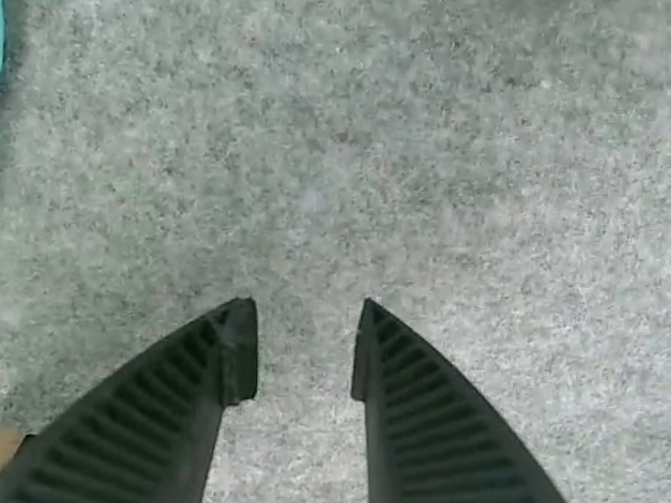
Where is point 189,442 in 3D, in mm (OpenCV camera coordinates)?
(-22, 28, 98)

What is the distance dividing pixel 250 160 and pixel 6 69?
0.08 metres

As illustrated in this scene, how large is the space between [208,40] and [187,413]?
0.13 m

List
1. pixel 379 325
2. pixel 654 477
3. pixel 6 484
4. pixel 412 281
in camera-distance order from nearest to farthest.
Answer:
pixel 6 484
pixel 379 325
pixel 412 281
pixel 654 477

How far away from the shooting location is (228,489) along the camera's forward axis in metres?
0.26

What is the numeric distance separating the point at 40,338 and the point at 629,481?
236mm

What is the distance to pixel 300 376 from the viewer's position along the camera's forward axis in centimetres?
24.7

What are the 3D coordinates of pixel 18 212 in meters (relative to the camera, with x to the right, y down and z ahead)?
(-0.103, -0.012, 0.209)

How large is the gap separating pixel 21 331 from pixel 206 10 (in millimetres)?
127

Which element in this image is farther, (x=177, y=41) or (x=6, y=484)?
(x=177, y=41)

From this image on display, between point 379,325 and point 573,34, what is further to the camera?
point 573,34

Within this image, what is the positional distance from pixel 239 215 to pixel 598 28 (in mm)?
126

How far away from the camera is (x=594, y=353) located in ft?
0.84

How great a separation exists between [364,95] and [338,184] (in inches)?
1.20

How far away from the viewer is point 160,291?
22.6 cm

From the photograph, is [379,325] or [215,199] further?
[215,199]

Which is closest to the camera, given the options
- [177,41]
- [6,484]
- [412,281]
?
[6,484]

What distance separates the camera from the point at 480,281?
0.24 meters

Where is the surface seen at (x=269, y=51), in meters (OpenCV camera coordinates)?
(-0.020, -0.061, 0.197)

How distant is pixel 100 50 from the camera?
0.627ft

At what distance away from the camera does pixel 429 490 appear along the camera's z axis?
8.7 centimetres

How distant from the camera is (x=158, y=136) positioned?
0.670 feet

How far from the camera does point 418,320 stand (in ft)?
0.80
